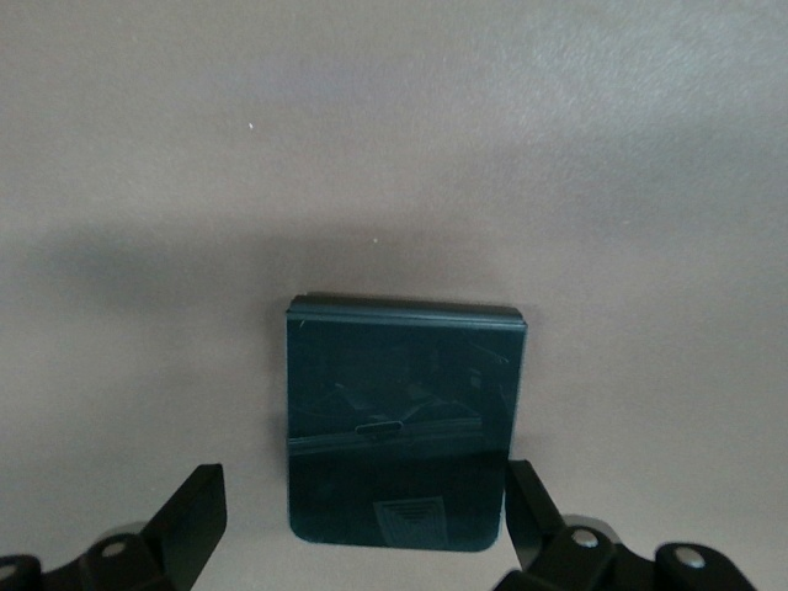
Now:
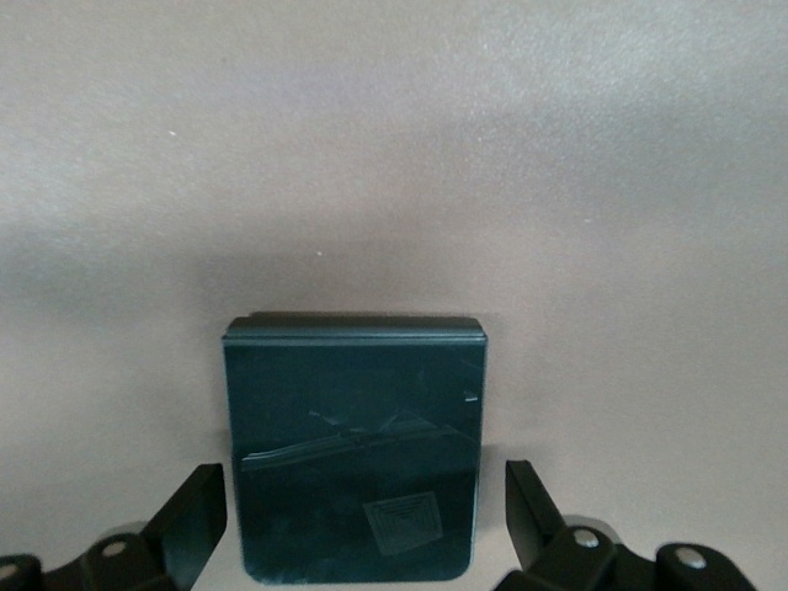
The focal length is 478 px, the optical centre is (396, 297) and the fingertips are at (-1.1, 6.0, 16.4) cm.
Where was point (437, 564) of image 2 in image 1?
[467, 535]
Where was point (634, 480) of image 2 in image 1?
[657, 473]
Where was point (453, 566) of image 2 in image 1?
[482, 539]
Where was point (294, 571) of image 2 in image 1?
[334, 533]
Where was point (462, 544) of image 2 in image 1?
[490, 518]
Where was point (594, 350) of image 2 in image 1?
[625, 344]
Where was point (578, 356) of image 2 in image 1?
[609, 349]
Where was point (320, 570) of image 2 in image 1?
[357, 534]
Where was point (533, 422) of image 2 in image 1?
[563, 410]
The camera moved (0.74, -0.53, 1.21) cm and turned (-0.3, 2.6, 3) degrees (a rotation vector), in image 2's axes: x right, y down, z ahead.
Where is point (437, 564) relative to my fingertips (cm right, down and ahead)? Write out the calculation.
Match in image 1: (467, 535)
Lens distortion: small
With the camera's turn undone = (467, 535) rotated by (0.3, -2.6, -3) degrees = (457, 527)
Shift in y = 527 - 564 = -37 px
Pixels from centre = 527 - 297 = 230 px
Depth = (focal length * move down - pixels from centre * move ahead) / shift = (478 * (-0.53) - 230 * 1.21) / (-37) = (-253.34 - 278.3) / (-37) = -531.64 / (-37) = 14.4 cm
Right of the camera = (x - centre x) * depth / focal length = (437 - 396) * 14.4 / 478 = 1.2 cm
Down from the camera = (y - centre y) * depth / focal length = (564 - 297) * 14.4 / 478 = 8.0 cm
From the fingertips = (right, down, depth) - fingertips = (1.2, 8.0, 14.4) - (-1.1, 6.0, 16.4) = (2.3, 2.0, -2.0) cm
Between the fingers? no
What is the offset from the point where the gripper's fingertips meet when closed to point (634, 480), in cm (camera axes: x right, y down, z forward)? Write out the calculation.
Match in image 1: (657, 473)
Lens distortion: small
With the camera's turn undone = (657, 473) rotated by (0.3, -2.6, -3) degrees = (638, 453)
Shift in y = 453 - 480 = -27 px
Pixels from centre = 453 - 297 = 156 px
Depth = (focal length * move down - pixels from centre * move ahead) / shift = (478 * (-0.53) - 156 * 1.21) / (-27) = (-253.34 - 188.76) / (-27) = -442.1 / (-27) = 16.4 cm
Right of the camera = (x - centre x) * depth / focal length = (634 - 396) * 16.4 / 478 = 8.2 cm
Down from the camera = (y - centre y) * depth / focal length = (480 - 297) * 16.4 / 478 = 6.3 cm
From the fingertips = (right, down, depth) - fingertips = (8.2, 6.3, 16.4) - (-1.1, 6.0, 16.4) = (9.3, 0.3, 0.0) cm
Between the fingers? no
